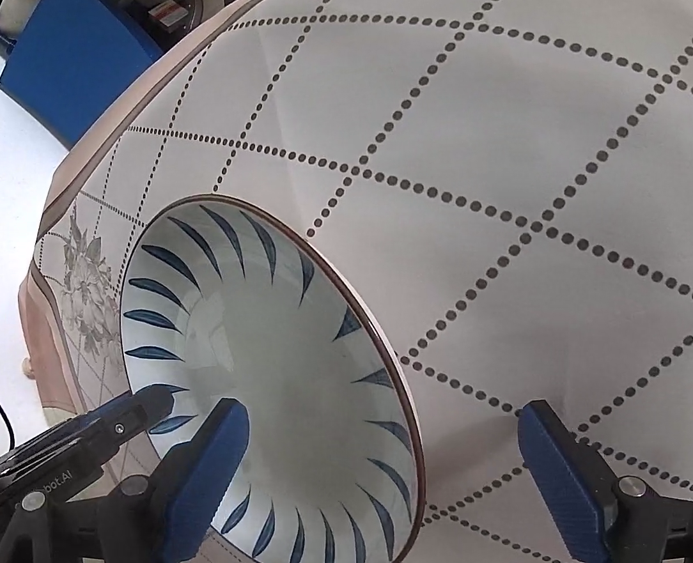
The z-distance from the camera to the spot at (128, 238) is 23 centimeters.
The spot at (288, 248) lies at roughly 14 centimeters from the camera.
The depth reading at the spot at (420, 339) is 13 centimeters.
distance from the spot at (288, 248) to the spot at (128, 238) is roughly 15 centimeters
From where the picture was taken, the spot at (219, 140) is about 17 centimeters away.
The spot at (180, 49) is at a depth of 19 centimeters.
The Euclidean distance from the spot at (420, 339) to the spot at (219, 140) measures 13 centimeters.
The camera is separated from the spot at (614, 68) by 8 centimeters.
